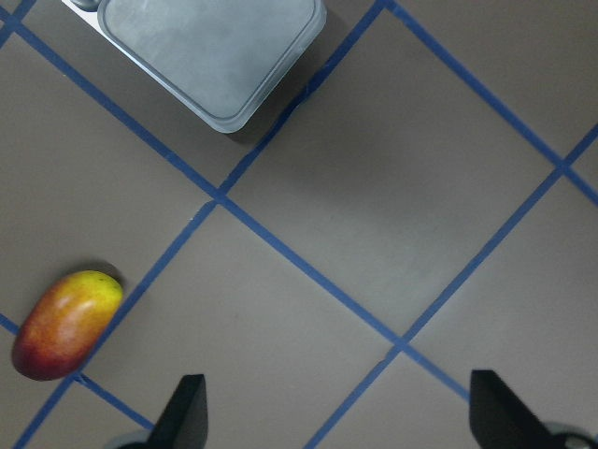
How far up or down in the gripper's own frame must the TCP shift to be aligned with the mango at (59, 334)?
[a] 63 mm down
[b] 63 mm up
[a] 63 mm down
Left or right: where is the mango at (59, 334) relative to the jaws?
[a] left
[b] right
[a] left
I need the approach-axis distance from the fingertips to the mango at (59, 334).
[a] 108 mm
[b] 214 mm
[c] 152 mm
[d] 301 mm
[b] 214 mm
